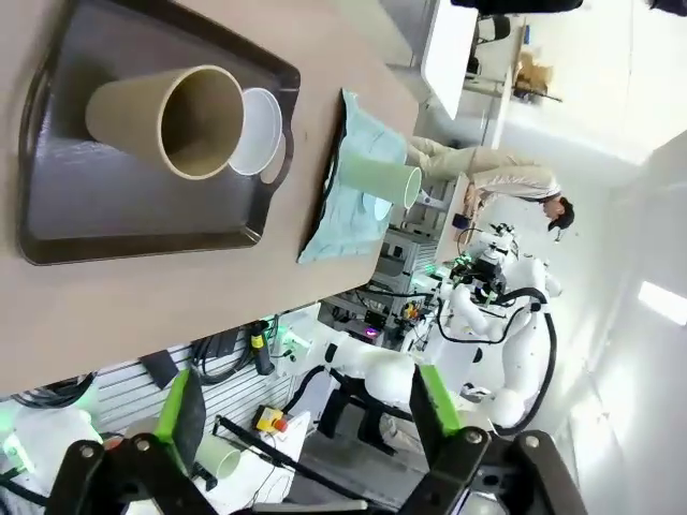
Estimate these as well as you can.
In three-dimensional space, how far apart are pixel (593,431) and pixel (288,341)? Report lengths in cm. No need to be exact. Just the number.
303

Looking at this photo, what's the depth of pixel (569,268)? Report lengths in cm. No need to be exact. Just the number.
413

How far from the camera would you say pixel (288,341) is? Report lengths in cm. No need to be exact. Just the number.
113

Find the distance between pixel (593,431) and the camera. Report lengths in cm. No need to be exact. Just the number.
261

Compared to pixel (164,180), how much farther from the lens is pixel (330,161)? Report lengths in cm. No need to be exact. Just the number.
33

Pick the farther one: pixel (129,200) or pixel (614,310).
pixel (614,310)

